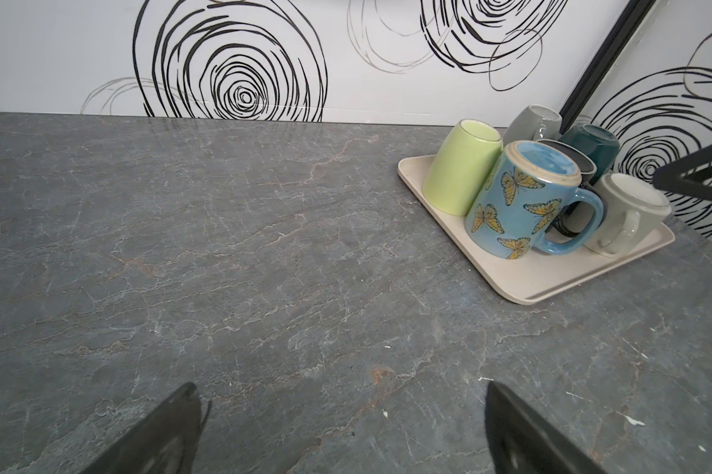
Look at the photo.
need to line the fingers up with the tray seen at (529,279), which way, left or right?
Right
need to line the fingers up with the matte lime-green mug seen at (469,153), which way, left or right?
Right
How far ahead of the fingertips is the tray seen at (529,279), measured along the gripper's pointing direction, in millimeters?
238 millimeters
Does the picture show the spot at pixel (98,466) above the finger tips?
No
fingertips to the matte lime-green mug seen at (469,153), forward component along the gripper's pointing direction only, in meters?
0.321 meters
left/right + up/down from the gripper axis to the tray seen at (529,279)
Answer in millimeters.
226 millimeters right; 139 millimeters down
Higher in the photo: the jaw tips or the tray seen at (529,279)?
The tray seen at (529,279)
